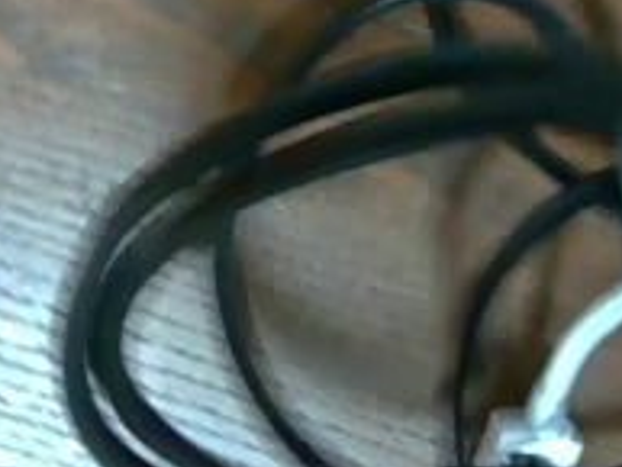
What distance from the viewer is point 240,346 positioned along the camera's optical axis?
187mm

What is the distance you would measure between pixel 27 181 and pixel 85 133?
0.013 m

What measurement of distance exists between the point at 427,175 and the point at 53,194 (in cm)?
6.4

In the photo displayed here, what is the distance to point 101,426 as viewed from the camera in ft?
0.622

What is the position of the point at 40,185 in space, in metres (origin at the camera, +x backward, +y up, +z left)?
(-0.178, 0.008, 0.047)

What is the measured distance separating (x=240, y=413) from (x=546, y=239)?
0.203 ft

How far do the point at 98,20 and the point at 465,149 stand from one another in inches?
2.59

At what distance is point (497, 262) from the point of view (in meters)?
0.186

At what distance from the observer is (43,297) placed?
183 millimetres

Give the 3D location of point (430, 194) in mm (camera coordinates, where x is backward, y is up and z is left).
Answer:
(-182, 7, -20)

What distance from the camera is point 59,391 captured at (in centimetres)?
18.8

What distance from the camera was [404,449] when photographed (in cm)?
19.4

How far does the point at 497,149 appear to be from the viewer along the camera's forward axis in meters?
0.181

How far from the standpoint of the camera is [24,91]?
17.4 cm

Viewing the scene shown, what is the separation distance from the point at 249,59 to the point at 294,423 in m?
0.066

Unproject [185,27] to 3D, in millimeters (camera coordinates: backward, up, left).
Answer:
(-173, 35, 21)

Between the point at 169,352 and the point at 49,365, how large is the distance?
0.021 meters

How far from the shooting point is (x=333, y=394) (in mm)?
190
